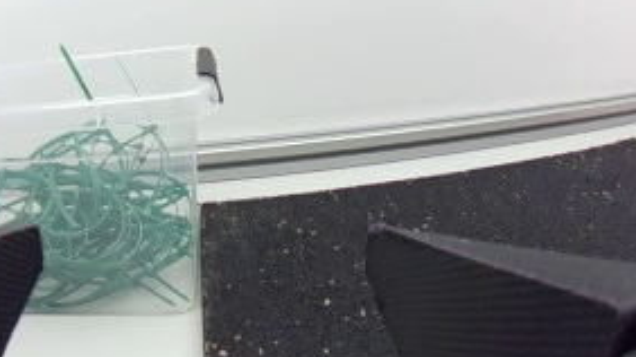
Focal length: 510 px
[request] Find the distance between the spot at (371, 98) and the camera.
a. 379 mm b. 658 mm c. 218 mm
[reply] b. 658 mm
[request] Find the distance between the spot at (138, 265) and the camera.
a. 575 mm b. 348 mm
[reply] b. 348 mm
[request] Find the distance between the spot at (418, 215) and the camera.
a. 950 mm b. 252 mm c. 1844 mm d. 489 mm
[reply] d. 489 mm
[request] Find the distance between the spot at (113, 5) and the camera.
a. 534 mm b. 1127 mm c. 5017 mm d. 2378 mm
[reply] a. 534 mm
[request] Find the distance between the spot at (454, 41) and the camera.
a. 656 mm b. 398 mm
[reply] a. 656 mm
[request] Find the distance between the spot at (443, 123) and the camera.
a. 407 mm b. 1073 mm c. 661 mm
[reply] c. 661 mm
